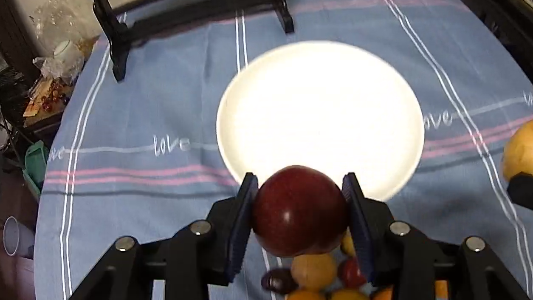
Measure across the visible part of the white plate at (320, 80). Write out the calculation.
True size ~ 26.1 cm
Opposite edges: (218, 104), (424, 129)
Apparent size = sqrt((424 - 218)**2 + (129 - 104)**2) = 208 px
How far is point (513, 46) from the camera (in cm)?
84.4
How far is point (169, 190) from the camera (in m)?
0.285
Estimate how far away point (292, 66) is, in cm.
38.0
